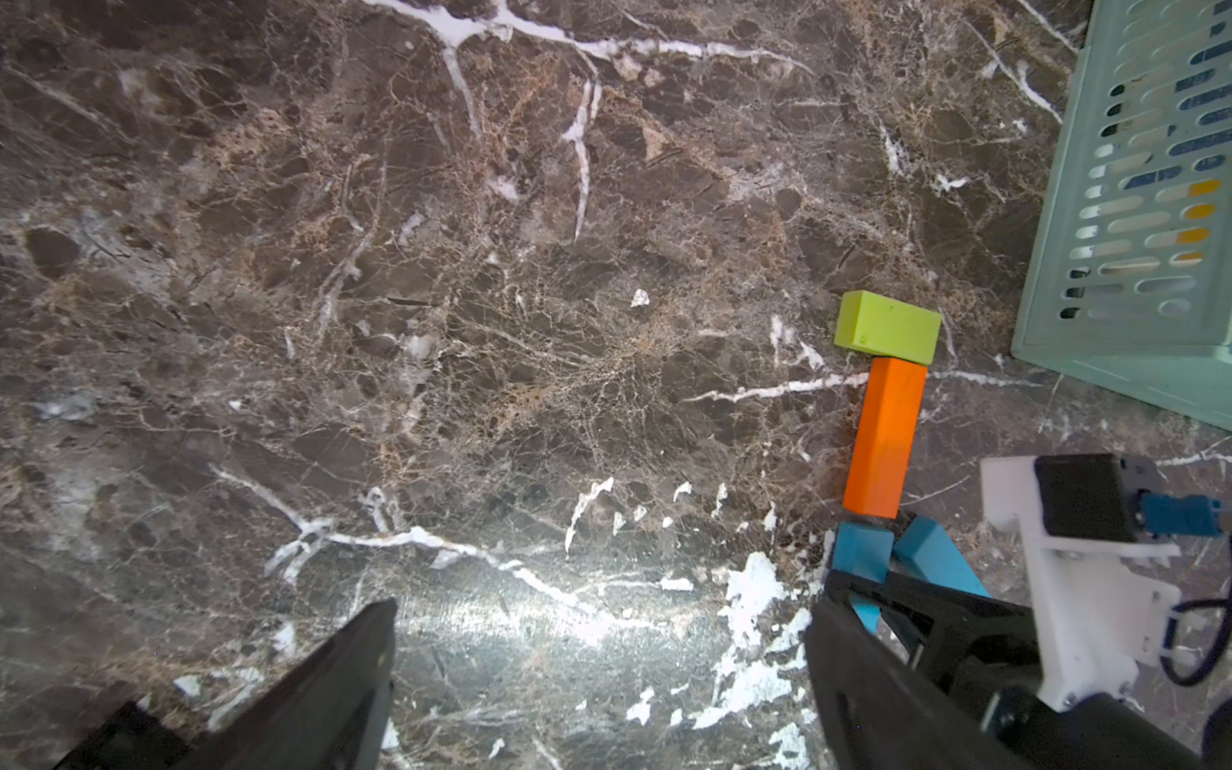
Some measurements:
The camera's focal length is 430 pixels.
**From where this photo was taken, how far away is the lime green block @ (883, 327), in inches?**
Roughly 9.9 in.

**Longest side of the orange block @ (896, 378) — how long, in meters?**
Roughly 0.088 m.

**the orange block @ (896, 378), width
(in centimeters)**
Roughly 3.3 cm.

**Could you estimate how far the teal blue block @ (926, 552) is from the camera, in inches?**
Roughly 10.6 in.

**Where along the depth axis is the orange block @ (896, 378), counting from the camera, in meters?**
Roughly 0.256 m.

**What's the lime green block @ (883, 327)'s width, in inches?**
Roughly 1.3 in.

